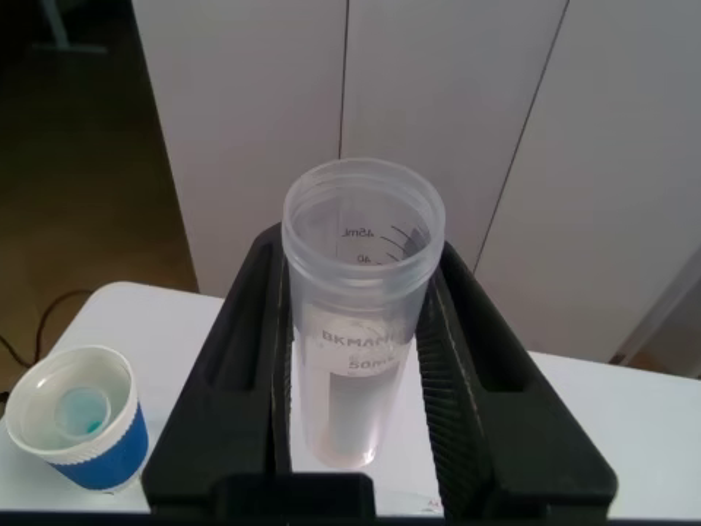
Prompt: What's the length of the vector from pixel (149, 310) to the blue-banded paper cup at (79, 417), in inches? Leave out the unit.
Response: 7.0

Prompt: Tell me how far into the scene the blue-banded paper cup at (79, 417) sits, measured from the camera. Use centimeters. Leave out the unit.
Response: 27.5

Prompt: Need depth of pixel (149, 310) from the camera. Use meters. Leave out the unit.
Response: 0.443

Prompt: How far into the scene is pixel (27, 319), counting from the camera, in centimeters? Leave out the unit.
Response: 132.8

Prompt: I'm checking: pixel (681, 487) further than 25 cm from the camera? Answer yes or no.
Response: Yes.

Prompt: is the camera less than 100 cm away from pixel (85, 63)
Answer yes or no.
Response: No.

